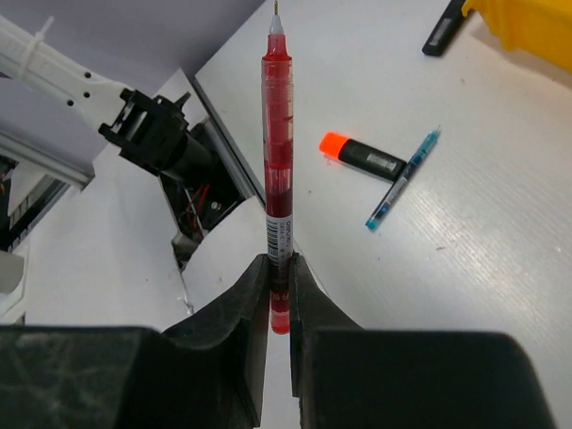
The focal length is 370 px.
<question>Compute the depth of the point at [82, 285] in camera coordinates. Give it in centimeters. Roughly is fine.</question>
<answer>It's about 62 centimeters away.</answer>
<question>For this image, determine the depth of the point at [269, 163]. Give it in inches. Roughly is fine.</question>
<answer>It's about 5 inches away.</answer>
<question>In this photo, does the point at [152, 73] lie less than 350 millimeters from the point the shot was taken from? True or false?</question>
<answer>false</answer>
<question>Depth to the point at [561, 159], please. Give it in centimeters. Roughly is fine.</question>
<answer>29 centimeters from the camera.</answer>
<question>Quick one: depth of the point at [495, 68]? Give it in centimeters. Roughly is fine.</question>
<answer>Roughly 35 centimeters.</answer>
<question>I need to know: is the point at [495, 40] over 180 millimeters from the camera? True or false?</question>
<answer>true</answer>
